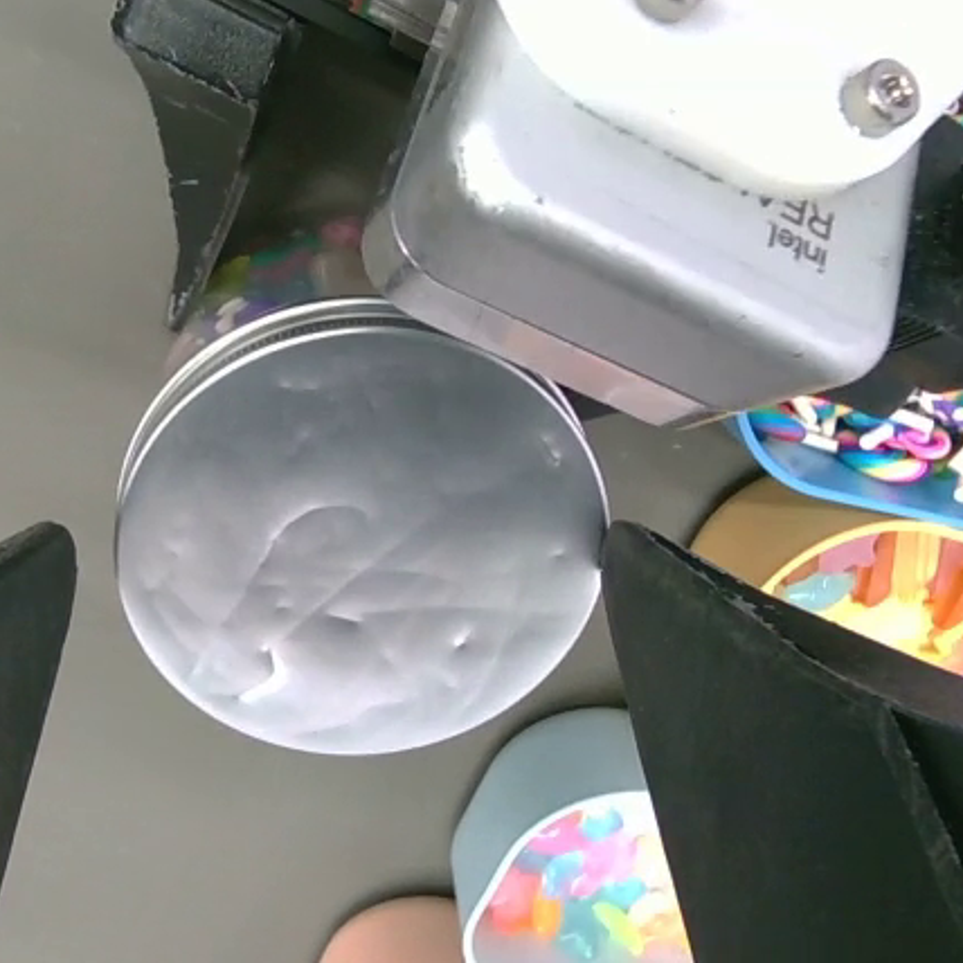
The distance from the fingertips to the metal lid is 0.9 centimeters.
